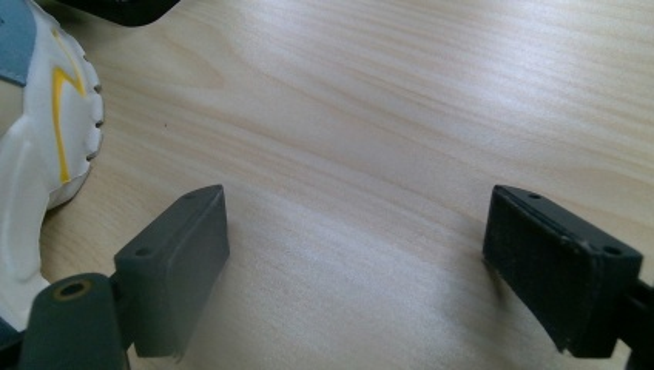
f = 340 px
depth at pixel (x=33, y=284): 0.085 m
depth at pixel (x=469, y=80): 0.138 m
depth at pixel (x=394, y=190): 0.114 m
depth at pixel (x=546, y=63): 0.143 m
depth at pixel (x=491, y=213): 0.087 m
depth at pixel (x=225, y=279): 0.101 m
